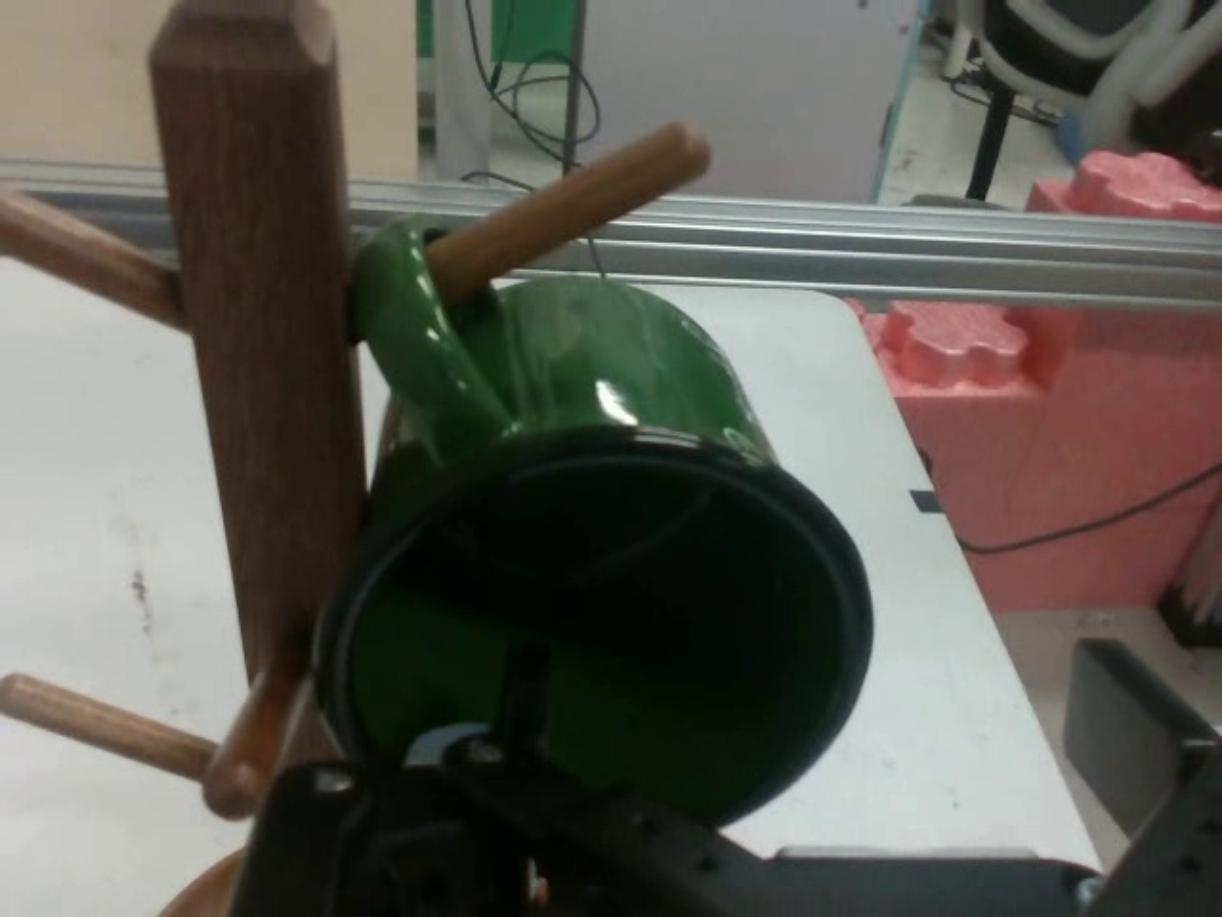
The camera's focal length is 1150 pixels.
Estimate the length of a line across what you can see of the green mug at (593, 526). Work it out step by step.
Real size ≈ 8.6 cm
Endpoints: (372, 489), (862, 572)
Apparent size = √((862 − 372)² + (572 − 489)²) = 497 px
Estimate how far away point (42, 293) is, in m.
0.68
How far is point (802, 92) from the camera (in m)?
1.09
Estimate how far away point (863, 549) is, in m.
0.56
